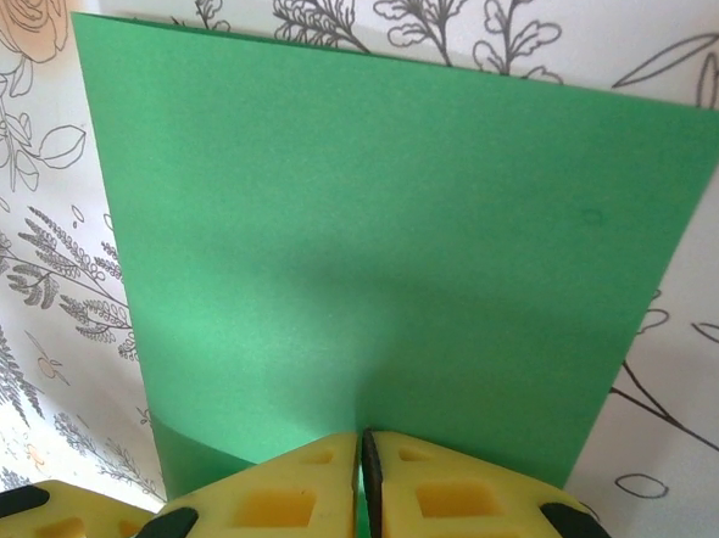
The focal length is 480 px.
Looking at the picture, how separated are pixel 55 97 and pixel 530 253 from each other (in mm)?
101

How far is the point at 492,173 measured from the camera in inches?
2.37

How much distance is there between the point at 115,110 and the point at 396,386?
74 millimetres

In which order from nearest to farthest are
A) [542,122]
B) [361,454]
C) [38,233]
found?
1. [542,122]
2. [361,454]
3. [38,233]

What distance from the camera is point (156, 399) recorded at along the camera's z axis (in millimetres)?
126

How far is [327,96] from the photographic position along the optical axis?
0.221ft

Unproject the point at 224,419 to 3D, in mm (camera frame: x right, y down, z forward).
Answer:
(-32, 35, 112)

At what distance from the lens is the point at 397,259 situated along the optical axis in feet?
0.24

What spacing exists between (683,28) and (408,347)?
5.3cm

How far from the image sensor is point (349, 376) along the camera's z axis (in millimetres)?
86

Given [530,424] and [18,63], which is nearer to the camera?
[530,424]

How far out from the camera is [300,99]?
0.229ft

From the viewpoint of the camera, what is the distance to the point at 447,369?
7.5 centimetres

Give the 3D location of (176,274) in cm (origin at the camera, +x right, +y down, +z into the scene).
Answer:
(-3.8, 0.1, 10.0)

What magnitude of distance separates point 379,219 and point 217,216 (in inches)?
1.30

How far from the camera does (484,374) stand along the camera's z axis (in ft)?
0.24

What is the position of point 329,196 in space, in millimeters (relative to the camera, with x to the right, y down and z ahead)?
(-5, -11, 73)

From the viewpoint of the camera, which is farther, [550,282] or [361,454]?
[361,454]

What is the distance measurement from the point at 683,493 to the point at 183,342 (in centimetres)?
9.6

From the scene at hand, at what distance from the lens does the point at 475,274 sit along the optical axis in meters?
0.07

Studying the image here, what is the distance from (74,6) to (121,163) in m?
0.03

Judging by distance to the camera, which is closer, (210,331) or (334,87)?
(334,87)

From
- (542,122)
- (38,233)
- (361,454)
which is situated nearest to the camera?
(542,122)
